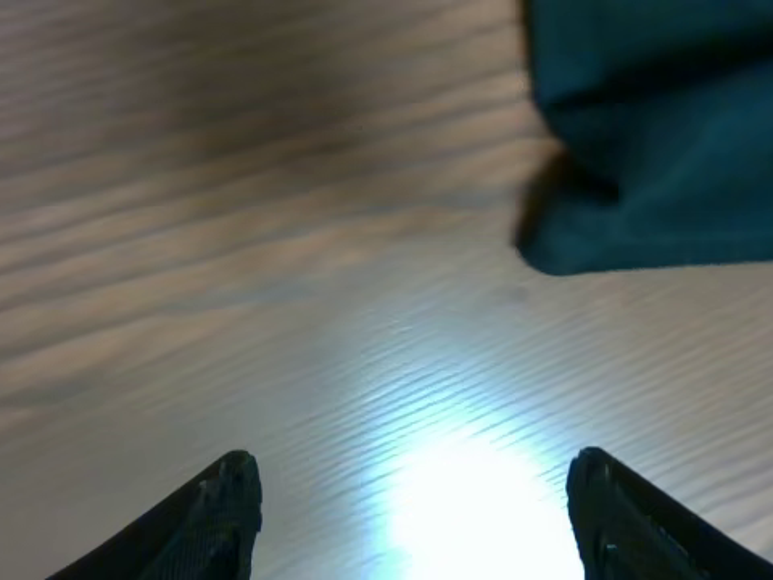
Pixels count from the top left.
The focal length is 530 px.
**Determine whether the black garment @ <731, 107> is within 10 cm of the end-effector fingertips.**
no

